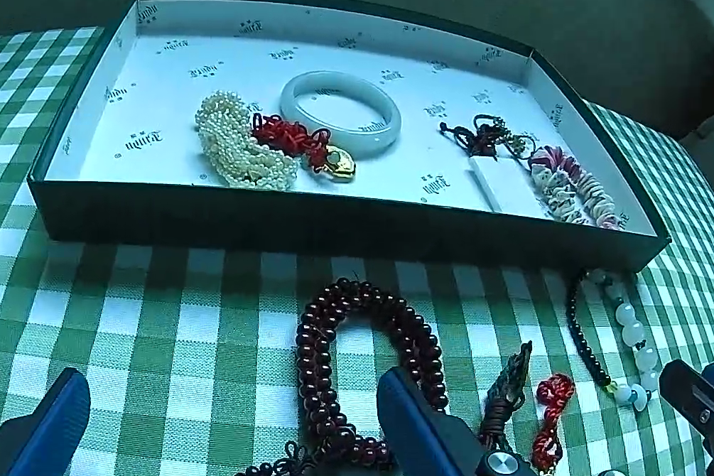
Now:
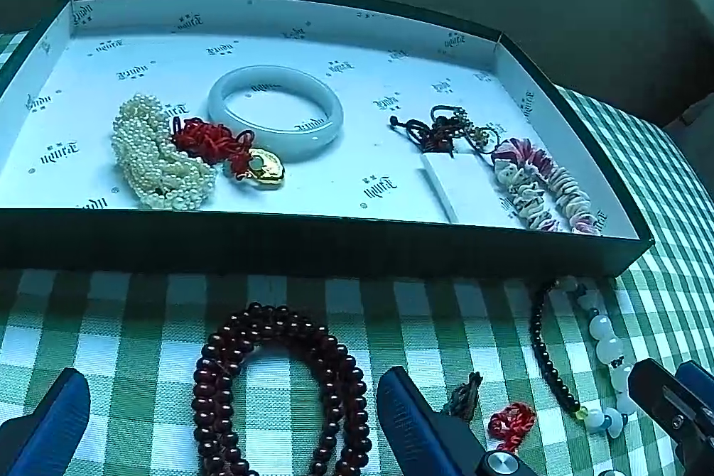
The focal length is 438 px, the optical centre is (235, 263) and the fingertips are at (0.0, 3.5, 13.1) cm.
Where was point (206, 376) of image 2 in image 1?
[308, 339]
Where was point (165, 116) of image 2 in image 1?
[247, 111]
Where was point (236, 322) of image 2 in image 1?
[328, 294]
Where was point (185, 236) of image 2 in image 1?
[278, 217]
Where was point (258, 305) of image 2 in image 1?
[345, 280]
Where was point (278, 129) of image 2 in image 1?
[345, 129]
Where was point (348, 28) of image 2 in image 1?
[396, 40]
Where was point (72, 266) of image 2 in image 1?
[168, 242]
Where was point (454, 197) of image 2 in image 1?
[499, 195]
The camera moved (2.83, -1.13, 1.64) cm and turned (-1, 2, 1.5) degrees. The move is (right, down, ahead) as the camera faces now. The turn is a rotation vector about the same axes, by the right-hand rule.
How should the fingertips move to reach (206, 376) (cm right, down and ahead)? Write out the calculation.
In image 1: (308, 339)
Lens distortion: small
With the camera's turn undone = (308, 339) rotated by (1, -2, -1.5) degrees = (294, 329)
Disparity in x = 294 − 206 = 88 px
Pixels from centre = 294 − 235 = 59 px
Depth = (focal length × move right − pixels from centre × move ahead) ÷ disparity = (438 × 2.83 − 59 × 1.64) ÷ 88 = (1239.54 − 96.76) ÷ 88 = 1142.78 ÷ 88 = 13.0 cm
Right of the camera = (x − centre x) × depth ÷ focal length = (206 − 235) × 13.0 ÷ 438 = -0.9 cm
Down from the camera = (y − centre y) × depth ÷ focal length = (376 − 263) × 13.0 ÷ 438 = 3.4 cm
From the fingertips = (right, down, depth) − fingertips = (-0.9, 3.4, 13.0) − (0.0, 3.5, 13.1) = (-0.9, -0.1, -0.1) cm
Between the fingers? yes
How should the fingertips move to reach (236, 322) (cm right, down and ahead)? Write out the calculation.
In image 1: (328, 294)
Lens distortion: small
With the camera's turn undone = (328, 294) rotated by (1, -2, -1.5) degrees = (313, 284)
Disparity in x = 313 − 236 = 77 px
Pixels from centre = 313 − 235 = 78 px
Depth = (focal length × move right − pixels from centre × move ahead) ÷ disparity = (438 × 2.83 − 78 × 1.64) ÷ 77 = (1239.54 − 127.92) ÷ 77 = 1111.62 ÷ 77 = 14.4 cm
Right of the camera = (x − centre x) × depth ÷ focal length = (236 − 235) × 14.4 ÷ 438 = 0.0 cm
Down from the camera = (y − centre y) × depth ÷ focal length = (322 − 263) × 14.4 ÷ 438 = 1.9 cm
From the fingertips = (right, down, depth) − fingertips = (0.0, 1.9, 14.4) − (0.0, 3.5, 13.1) = (0.0, -1.6, 1.3) cm
Between the fingers? no
